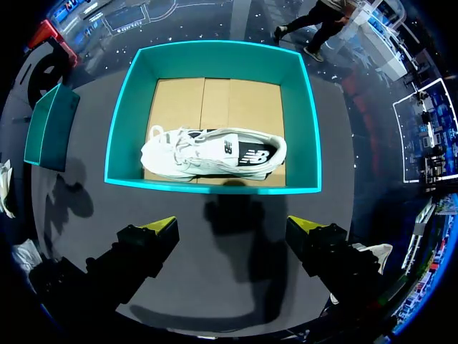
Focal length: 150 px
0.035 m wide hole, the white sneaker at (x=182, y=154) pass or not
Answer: nope
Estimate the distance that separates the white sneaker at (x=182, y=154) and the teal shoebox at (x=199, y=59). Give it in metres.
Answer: about 0.232 m
